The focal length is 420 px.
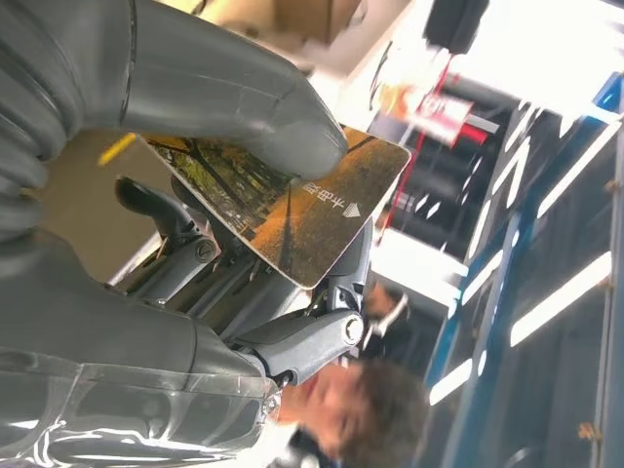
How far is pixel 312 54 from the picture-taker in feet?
2.83

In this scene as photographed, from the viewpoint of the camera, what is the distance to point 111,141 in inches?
18.35

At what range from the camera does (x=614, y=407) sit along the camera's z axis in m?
1.88

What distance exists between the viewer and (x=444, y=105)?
30.41 inches

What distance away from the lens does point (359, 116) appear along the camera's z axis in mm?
742

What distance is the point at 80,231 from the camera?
0.36m

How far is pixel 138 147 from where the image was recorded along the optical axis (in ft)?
1.45

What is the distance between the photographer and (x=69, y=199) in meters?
0.40

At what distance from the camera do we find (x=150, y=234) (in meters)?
0.34
